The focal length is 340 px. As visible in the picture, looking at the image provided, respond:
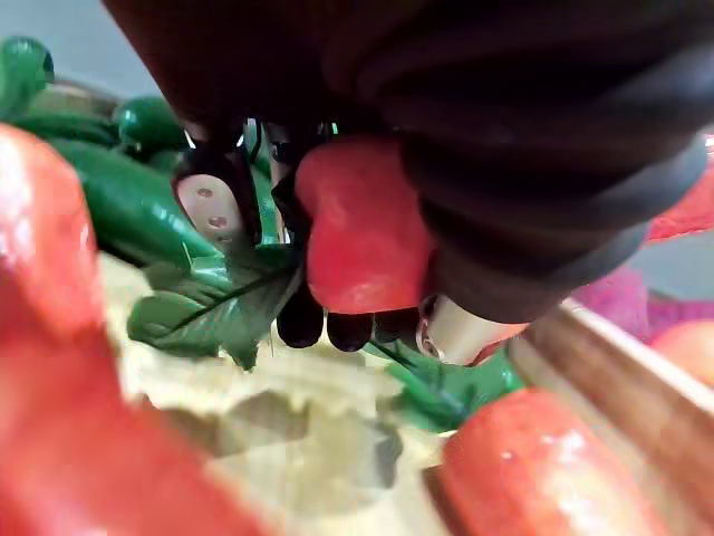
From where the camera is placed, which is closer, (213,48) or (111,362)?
(213,48)

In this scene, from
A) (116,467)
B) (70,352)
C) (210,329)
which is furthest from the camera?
(210,329)

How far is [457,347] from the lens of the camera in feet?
0.303

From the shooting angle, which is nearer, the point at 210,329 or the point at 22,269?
the point at 22,269

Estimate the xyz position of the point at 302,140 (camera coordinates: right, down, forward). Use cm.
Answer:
(-1.9, -4.2, 10.2)

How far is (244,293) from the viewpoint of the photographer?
0.384 feet

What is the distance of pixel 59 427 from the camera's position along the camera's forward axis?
0.240 ft

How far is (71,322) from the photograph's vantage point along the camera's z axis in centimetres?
8.9

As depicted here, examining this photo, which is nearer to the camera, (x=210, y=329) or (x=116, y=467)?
(x=116, y=467)

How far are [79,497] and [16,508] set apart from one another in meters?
0.012

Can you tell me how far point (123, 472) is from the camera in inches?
2.42

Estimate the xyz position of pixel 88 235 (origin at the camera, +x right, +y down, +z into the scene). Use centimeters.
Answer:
(-8.1, -1.3, 9.8)

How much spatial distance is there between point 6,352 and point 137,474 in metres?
0.049

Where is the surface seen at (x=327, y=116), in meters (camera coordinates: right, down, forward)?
(-0.010, -0.042, 0.088)

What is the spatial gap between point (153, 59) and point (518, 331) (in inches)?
3.98

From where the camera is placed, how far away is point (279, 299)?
11.4 cm

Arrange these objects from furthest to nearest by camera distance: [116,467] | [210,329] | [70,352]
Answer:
[210,329] > [70,352] > [116,467]

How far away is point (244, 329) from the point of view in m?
0.120

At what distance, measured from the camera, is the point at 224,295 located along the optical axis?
0.411 ft

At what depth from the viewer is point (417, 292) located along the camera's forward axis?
0.086 metres

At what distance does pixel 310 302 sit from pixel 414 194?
0.062 m

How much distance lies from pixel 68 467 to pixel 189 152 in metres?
0.076
